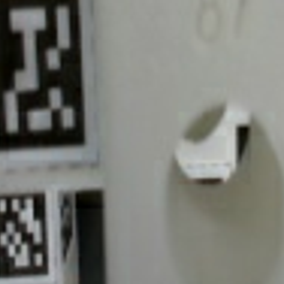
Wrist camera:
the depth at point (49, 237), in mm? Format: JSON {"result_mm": 210}
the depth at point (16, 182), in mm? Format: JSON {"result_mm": 126}
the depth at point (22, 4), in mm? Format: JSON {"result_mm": 121}
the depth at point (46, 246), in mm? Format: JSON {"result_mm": 210}
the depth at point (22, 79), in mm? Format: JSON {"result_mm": 123}
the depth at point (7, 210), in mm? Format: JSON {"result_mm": 209}
